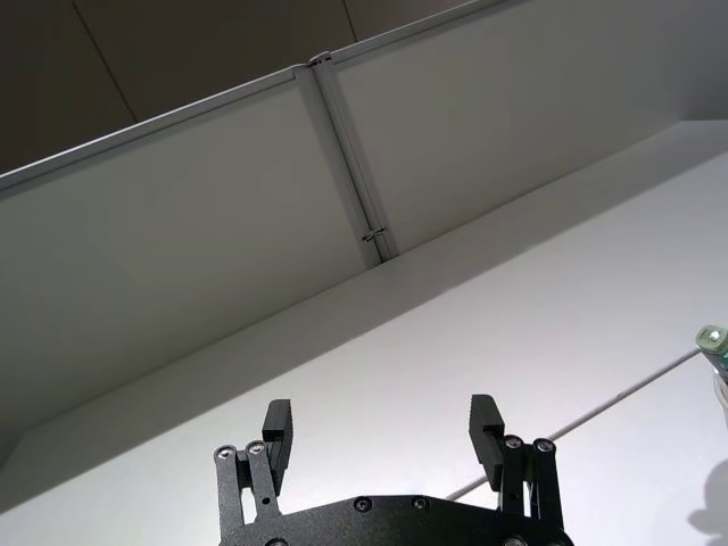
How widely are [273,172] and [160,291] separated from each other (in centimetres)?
24.2

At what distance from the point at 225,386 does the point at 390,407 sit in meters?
0.244

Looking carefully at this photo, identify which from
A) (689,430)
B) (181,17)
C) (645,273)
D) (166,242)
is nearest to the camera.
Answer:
(689,430)

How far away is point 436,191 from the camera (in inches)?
29.11

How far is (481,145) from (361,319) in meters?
0.368

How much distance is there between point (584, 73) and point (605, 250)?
0.407 metres

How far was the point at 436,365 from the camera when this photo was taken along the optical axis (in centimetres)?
45.6

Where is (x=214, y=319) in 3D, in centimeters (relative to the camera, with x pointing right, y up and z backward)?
(-23.5, -6.8, -70.7)

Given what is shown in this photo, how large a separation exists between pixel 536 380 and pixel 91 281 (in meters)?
0.583

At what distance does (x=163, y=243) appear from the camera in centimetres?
63.1

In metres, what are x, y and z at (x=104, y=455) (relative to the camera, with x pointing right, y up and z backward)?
(-0.314, -0.218, -0.538)

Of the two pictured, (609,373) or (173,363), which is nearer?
(609,373)

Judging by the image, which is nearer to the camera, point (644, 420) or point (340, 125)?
point (644, 420)

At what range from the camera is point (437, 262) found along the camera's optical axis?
63.9cm

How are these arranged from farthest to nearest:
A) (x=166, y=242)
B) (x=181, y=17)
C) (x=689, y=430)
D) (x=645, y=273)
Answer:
(x=181, y=17) > (x=166, y=242) > (x=645, y=273) > (x=689, y=430)

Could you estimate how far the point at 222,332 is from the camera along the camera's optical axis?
707 mm

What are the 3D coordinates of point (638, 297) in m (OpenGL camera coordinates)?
(0.264, -0.020, -0.425)

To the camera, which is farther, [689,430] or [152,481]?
[152,481]

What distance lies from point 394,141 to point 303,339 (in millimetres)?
324

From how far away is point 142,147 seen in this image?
0.575m

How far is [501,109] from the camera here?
28.37 inches

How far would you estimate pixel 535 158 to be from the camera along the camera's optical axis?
2.560 ft

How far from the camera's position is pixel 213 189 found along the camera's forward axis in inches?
24.55
